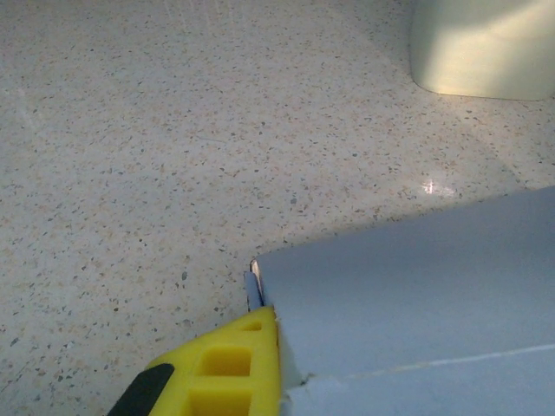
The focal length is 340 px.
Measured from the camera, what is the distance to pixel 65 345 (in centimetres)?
17.9

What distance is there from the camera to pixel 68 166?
261 mm

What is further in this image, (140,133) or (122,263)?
(140,133)

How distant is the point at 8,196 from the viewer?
24.5 cm

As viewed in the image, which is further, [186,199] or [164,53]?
[164,53]

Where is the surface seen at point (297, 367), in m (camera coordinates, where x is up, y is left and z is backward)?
(-0.030, -0.004, -0.063)

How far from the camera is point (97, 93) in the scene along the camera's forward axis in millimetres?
318

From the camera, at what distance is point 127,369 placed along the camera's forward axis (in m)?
0.171

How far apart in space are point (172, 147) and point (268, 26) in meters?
0.207

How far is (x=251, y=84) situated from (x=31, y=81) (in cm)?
22.4

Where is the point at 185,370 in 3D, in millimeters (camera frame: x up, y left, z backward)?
(-30, 17, -62)

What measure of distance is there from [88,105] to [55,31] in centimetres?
17.4

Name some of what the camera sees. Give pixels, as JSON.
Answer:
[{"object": "box panel", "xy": [416, 294]}]

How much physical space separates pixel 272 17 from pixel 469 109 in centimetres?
24.3

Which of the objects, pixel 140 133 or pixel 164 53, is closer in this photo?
pixel 140 133

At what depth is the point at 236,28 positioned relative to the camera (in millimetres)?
380

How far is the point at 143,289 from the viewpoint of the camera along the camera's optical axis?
19.7cm

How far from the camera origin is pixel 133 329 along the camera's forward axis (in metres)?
0.183
